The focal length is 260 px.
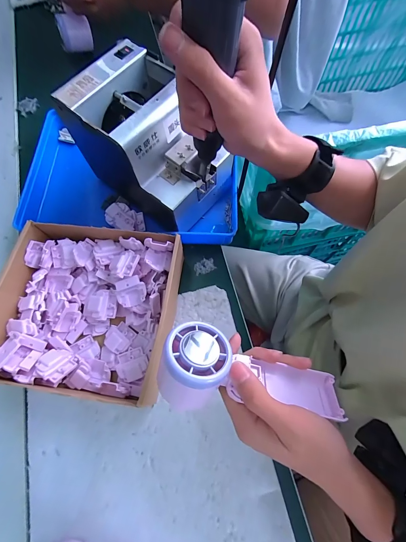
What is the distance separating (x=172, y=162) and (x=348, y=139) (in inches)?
9.95

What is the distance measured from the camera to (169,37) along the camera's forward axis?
161 millimetres

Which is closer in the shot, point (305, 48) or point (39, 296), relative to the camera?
point (39, 296)

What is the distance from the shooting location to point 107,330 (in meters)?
0.341

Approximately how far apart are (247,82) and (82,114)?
200 millimetres

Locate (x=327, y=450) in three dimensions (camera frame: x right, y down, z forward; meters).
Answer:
(0.091, 0.131, 0.193)

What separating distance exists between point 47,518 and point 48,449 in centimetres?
6.5

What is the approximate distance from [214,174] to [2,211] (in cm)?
34.8

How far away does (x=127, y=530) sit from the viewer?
280mm

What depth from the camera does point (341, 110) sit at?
791 mm

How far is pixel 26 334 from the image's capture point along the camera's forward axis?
1.020 feet

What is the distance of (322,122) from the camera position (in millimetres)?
797

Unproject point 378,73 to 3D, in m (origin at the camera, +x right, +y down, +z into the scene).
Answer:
(0.532, -0.597, 0.787)

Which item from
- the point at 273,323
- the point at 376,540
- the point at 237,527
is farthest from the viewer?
the point at 273,323

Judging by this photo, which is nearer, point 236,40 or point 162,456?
point 236,40

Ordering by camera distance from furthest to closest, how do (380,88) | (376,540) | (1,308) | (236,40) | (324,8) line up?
(380,88)
(324,8)
(1,308)
(376,540)
(236,40)

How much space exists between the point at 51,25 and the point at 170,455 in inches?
34.56

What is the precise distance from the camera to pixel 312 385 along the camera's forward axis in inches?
9.65

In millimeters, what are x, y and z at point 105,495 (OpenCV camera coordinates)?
(-109, 248, 292)

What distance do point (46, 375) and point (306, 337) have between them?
376 millimetres

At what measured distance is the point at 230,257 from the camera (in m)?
0.575

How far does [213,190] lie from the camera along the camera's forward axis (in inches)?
14.83

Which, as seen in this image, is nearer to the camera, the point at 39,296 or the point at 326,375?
the point at 326,375
